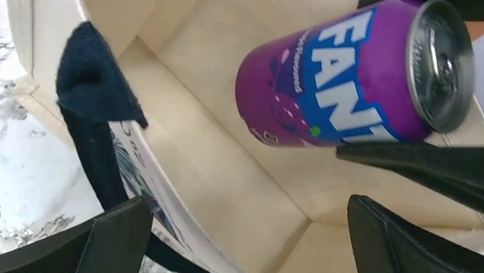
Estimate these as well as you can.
1. From end to end, how long is the purple Fanta can at pixel x=383, y=72? Measure in millimeters.
around 118 mm
2. i wonder if the purple Fanta can at pixel x=383, y=72 is wider than 100 mm
(Y/N)
N
